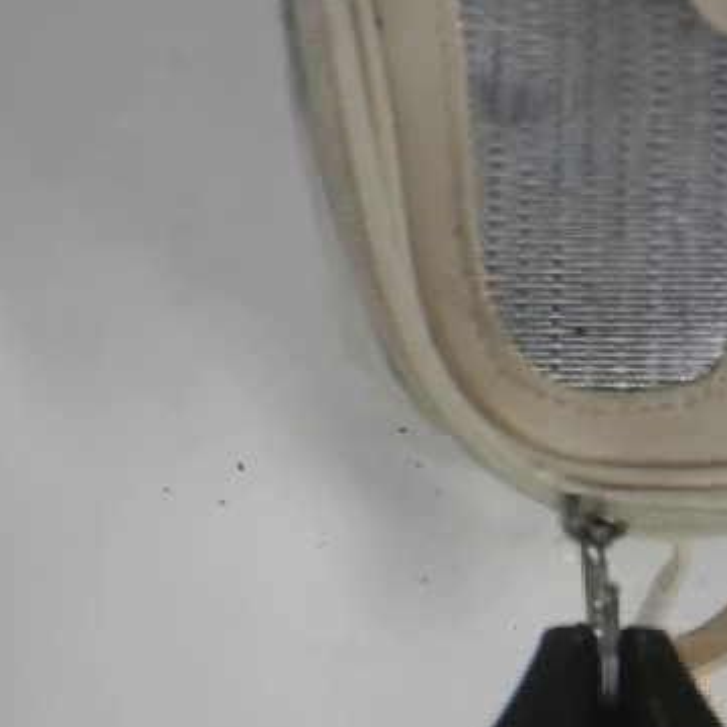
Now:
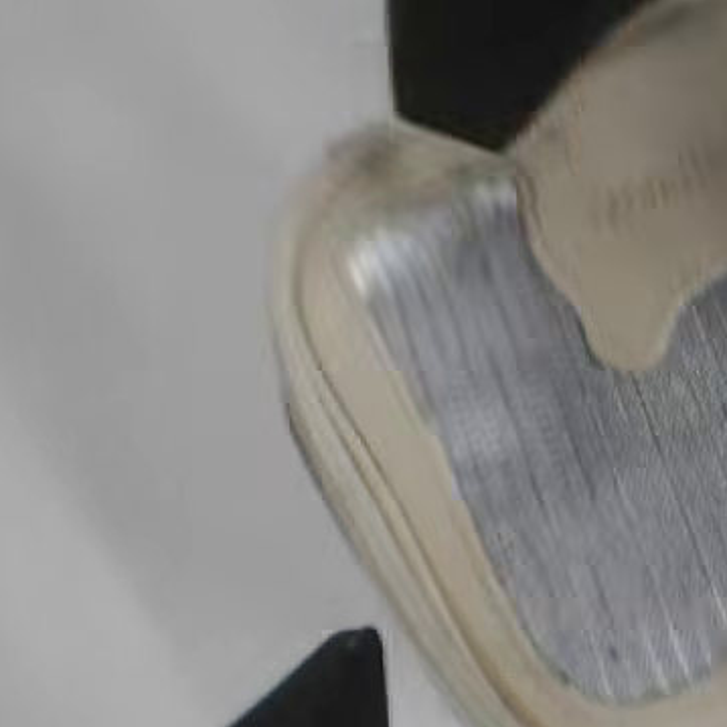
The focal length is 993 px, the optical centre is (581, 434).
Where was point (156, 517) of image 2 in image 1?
[30, 211]
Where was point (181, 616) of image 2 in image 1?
[43, 336]
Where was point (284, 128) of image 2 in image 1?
out of view
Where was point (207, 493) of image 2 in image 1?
[100, 197]
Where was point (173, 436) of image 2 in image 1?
[66, 117]
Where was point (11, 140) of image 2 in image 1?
out of view
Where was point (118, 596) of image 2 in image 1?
out of view
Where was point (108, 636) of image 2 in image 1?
out of view
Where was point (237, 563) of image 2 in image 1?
[125, 291]
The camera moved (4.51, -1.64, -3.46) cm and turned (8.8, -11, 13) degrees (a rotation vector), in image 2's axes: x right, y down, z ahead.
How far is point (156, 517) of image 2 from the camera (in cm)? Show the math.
Match in image 1: (30, 211)
Lens distortion: small
Without the rotation = (30, 211) rotated by (-8.8, 11, -13) degrees = (247, 474)
Shift in x = 247 - 156 = 91 px
Pixels from centre = 247 - 581 = -334 px
Depth = (focal length * move right - pixels from centre * move ahead) / shift = (993 * 4.51 - (-334) * (-3.46)) / 91 = (4478.43 - 1155.64) / 91 = 3322.79 / 91 = 36.5 cm
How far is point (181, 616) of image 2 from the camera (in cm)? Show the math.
Match in image 1: (43, 336)
Lens distortion: small
Without the rotation = (43, 336) rotated by (-8.8, 11, -13) degrees = (275, 584)
Shift in x = 275 - 181 = 94 px
Pixels from centre = 275 - 581 = -306 px
Depth = (focal length * move right - pixels from centre * move ahead) / shift = (993 * 4.51 - (-306) * (-3.46)) / 94 = (4478.43 - 1058.76) / 94 = 3419.67 / 94 = 36.4 cm
